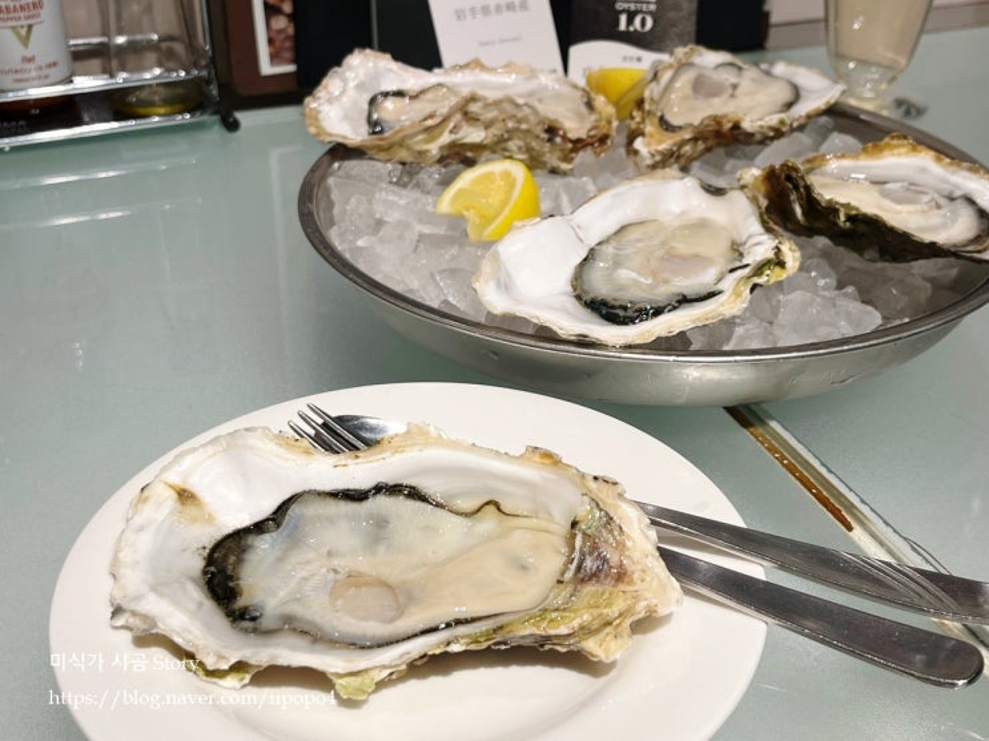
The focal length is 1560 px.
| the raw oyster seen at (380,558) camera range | 48.3 cm. |
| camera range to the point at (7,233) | 74.7 cm. |
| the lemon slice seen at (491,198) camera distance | 67.3 cm. |
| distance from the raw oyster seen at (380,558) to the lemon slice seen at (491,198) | 23.4 cm. |
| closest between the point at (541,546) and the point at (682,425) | The point at (541,546). |
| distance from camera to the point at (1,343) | 65.5 cm. |
